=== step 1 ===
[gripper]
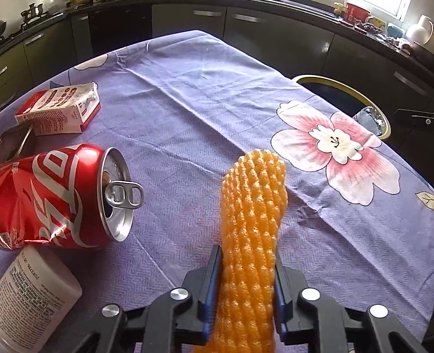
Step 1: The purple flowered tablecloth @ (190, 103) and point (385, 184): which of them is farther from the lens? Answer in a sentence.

I'd go with the purple flowered tablecloth @ (190, 103).

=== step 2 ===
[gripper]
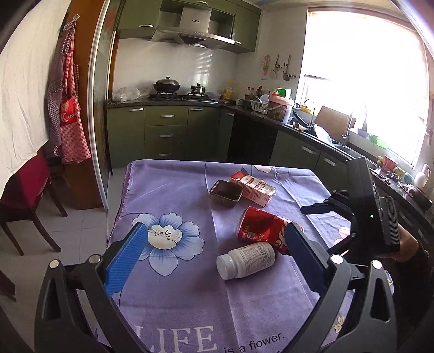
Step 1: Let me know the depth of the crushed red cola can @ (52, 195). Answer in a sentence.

The crushed red cola can @ (52, 195) sits about 3.4 inches away.

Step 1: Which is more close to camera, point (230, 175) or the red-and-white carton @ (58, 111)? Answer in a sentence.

Point (230, 175) is closer.

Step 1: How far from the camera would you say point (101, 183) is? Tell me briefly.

Somewhere near 3.9 inches.

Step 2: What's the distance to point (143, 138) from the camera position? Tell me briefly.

Roughly 62.4 inches.

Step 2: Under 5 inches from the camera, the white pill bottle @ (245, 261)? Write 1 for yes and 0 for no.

0

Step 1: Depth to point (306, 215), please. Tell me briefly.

Maybe 6.3 inches.

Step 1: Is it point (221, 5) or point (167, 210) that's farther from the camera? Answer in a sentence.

Point (221, 5) is deeper.

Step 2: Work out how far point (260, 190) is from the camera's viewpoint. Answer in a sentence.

The camera is 15.7 inches from point (260, 190).

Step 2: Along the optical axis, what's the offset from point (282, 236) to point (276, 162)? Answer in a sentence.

Point (276, 162) is farther by 40.0 inches.

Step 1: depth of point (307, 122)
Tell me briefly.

Depth: 9.6 inches.

